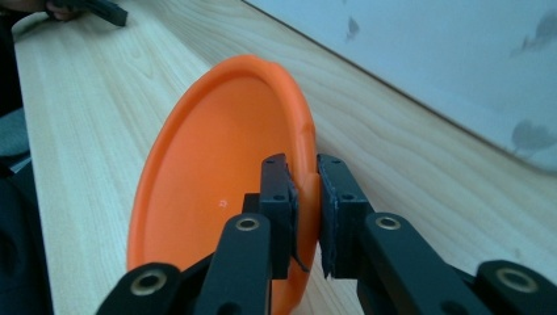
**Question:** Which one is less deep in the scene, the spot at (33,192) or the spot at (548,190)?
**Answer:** The spot at (548,190).

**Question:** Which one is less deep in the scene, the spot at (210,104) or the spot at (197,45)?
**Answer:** The spot at (210,104).

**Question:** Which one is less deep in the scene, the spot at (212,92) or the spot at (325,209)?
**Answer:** The spot at (325,209).

